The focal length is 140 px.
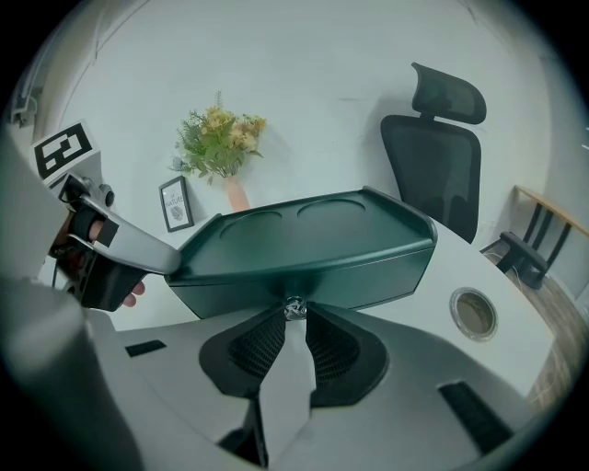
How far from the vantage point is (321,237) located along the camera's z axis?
119 millimetres

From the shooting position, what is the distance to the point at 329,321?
0.245 ft

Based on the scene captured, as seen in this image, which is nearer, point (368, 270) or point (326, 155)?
point (368, 270)

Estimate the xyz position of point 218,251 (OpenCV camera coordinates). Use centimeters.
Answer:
(-8.0, 1.8, 13.5)

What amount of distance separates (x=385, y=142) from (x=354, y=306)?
18.00 inches

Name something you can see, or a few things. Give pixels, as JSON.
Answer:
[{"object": "black office chair", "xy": [433, 155]}]

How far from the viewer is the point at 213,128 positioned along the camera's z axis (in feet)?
0.767

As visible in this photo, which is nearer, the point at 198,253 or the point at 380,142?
the point at 198,253

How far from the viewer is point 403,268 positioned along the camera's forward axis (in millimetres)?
94

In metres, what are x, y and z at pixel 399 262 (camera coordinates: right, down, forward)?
(0.080, 0.021, 0.091)

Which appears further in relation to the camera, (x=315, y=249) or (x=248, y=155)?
(x=248, y=155)

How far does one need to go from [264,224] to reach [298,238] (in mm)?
59

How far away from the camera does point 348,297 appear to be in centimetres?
12.1

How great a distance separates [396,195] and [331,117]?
0.386 meters

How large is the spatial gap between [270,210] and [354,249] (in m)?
0.141

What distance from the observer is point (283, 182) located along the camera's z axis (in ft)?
1.540

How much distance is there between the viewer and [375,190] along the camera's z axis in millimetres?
169

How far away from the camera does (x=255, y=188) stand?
0.476 metres
